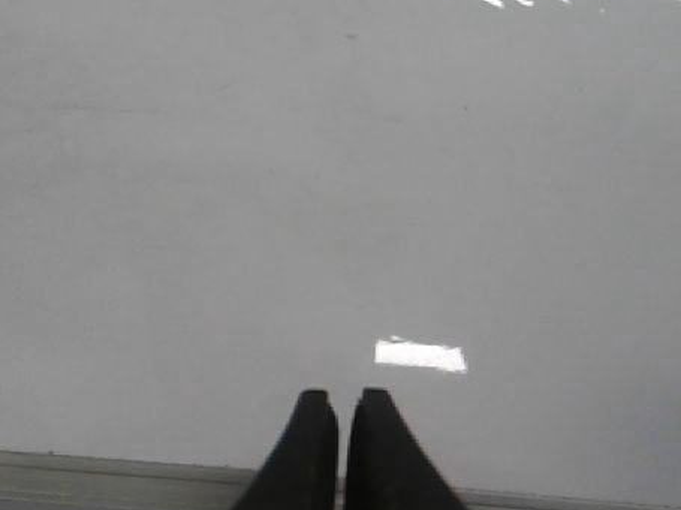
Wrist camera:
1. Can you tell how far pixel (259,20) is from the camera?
That's 6.4 inches.
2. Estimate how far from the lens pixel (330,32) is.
Maybe 6.5 inches.
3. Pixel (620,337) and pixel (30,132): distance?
Roughly 5.4 inches.
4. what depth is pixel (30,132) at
Roughly 6.4 inches.
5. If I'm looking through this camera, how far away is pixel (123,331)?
That's 6.3 inches.
